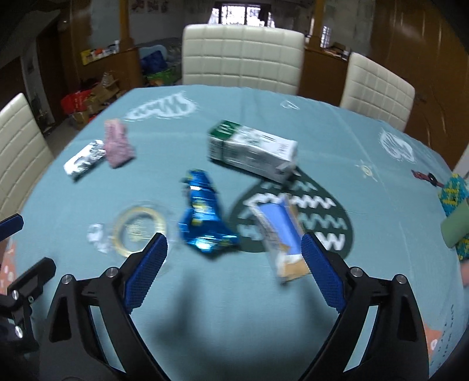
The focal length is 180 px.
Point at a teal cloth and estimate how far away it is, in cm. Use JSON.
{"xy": [220, 318], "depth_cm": 11.8}
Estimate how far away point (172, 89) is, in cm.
42.8
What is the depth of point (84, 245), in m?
0.143
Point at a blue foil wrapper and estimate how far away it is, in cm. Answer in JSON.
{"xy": [202, 228], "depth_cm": 14.5}
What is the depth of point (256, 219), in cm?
16.6
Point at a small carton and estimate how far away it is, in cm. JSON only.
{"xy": [267, 155], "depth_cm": 19.2}
